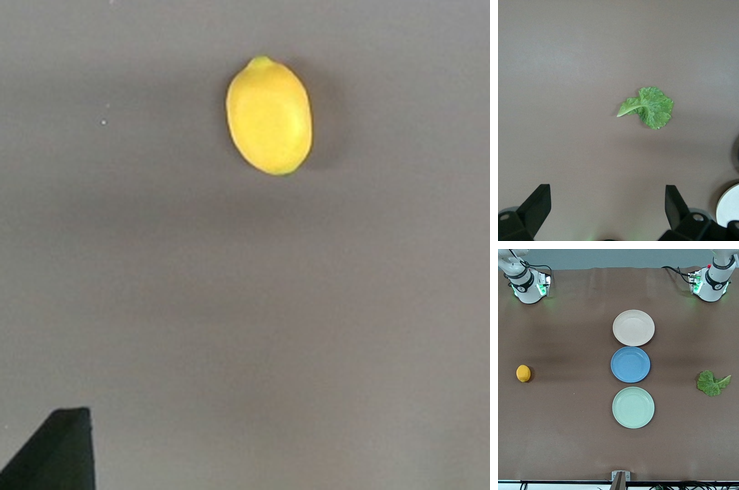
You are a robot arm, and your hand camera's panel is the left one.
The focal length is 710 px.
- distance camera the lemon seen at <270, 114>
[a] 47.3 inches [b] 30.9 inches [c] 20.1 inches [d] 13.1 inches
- [c]
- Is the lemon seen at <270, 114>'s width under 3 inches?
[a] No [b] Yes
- [b]
